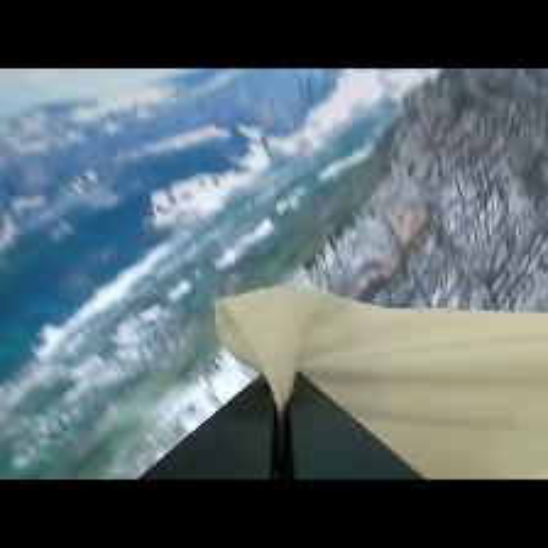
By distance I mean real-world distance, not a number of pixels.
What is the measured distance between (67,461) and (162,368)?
0.079 metres

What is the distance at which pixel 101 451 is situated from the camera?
356 millimetres

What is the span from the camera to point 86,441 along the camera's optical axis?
1.182ft

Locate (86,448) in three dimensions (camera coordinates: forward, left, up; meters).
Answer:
(0.358, 0.103, -0.101)

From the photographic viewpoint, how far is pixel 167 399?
36.3 cm

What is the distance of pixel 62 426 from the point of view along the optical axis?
367 millimetres

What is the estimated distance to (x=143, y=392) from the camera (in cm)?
36.8

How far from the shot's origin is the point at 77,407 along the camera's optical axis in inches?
14.59

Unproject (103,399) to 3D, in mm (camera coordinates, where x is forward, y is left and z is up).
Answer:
(370, 96, -73)

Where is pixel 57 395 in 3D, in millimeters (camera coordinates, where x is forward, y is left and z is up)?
(376, 127, -71)

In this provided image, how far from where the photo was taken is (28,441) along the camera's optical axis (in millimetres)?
367

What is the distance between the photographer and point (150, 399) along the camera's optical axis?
365mm

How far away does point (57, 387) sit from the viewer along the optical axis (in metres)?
0.378
